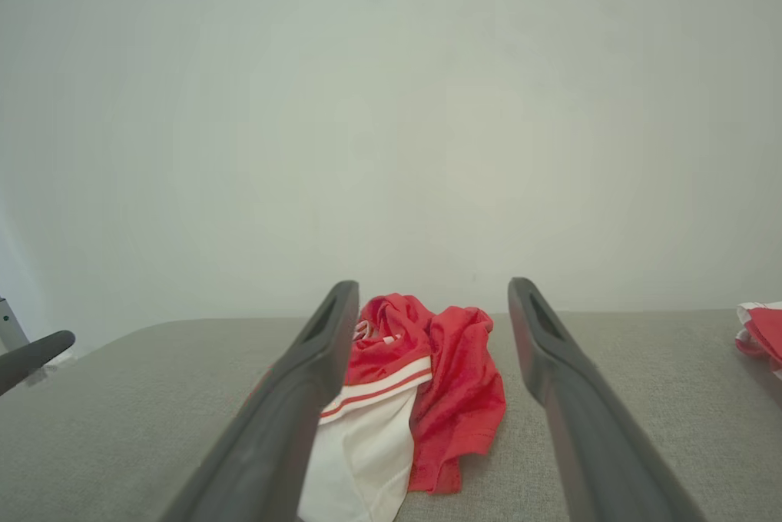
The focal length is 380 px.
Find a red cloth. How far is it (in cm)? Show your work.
Position in the image: (458, 410)
Edge pixels: (410, 490), (439, 314)
Apparent size = √((439 − 410)² + (490 − 314)²) = 178 px
Physical size ≈ 12.9 cm
Depth = focal length × physical size / apparent size = 380 × 12.9 / 178 = 27.5 cm
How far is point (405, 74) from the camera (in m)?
0.576
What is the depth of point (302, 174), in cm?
66.8
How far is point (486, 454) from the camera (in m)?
0.277
